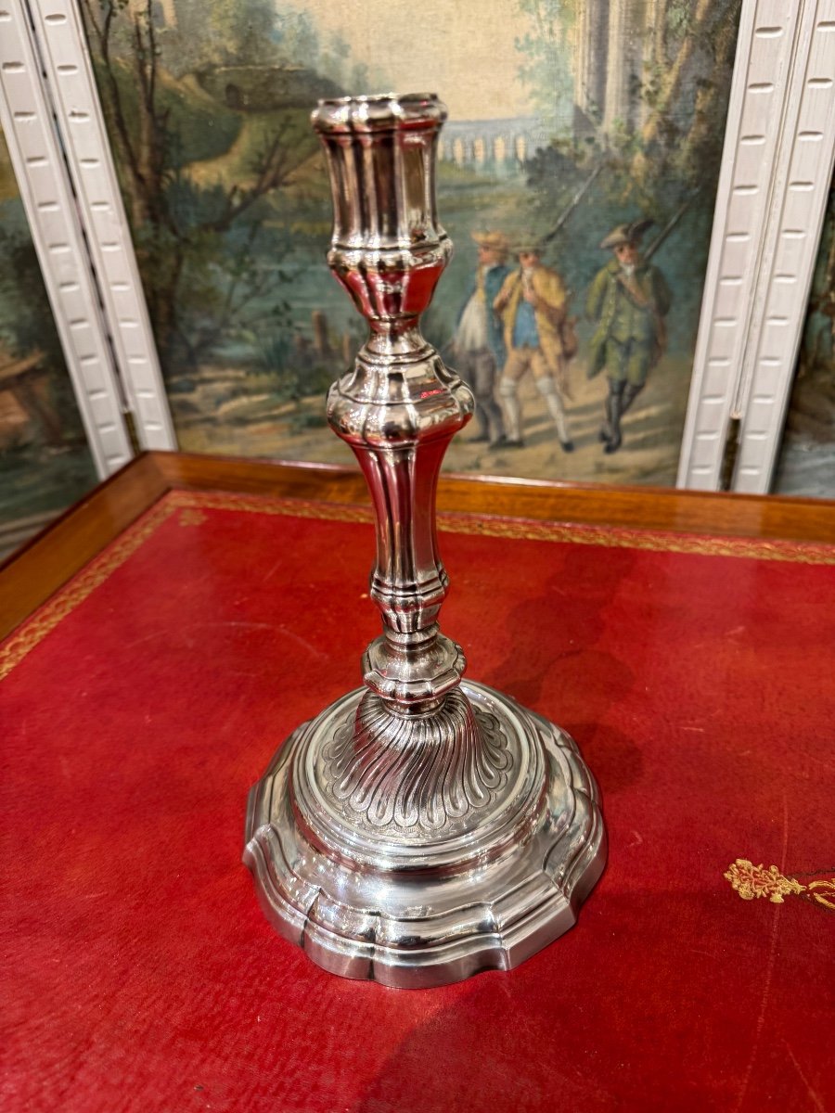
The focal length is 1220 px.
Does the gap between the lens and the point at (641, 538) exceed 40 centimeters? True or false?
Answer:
true
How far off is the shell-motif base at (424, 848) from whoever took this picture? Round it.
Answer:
around 42 centimeters
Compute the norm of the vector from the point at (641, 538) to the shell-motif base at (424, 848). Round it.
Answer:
around 24 centimeters
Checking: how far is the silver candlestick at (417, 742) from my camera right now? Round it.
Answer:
around 43 centimeters
